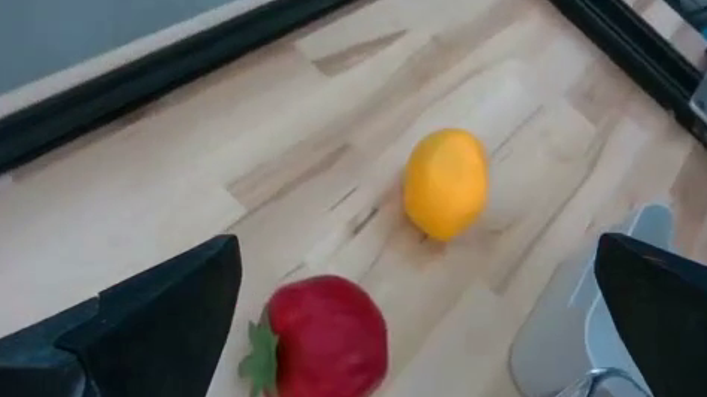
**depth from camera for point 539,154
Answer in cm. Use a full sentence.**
From where the picture was taken, point 539,154 is about 40cm away.

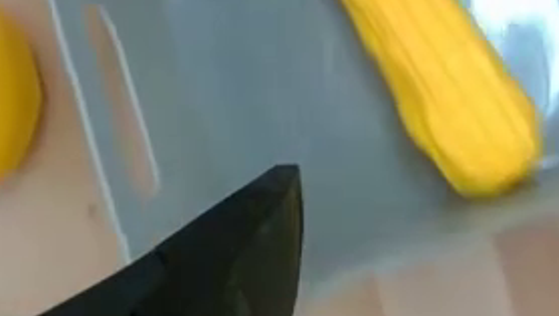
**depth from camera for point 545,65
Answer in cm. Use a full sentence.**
From where the picture was taken, point 545,65 is about 22cm away.

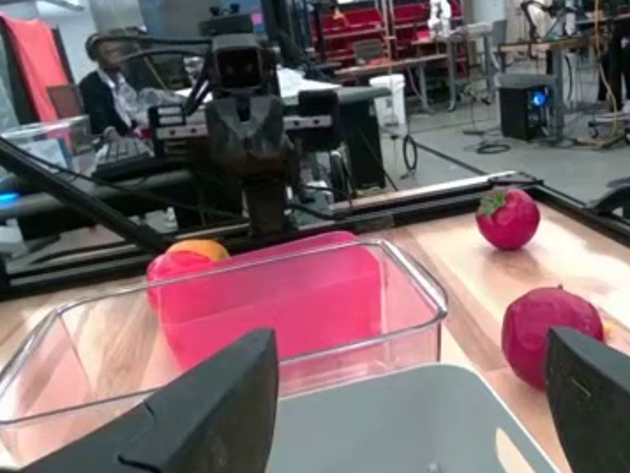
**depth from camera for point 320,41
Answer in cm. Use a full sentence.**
From where the picture was taken, point 320,41 is about 490cm away.

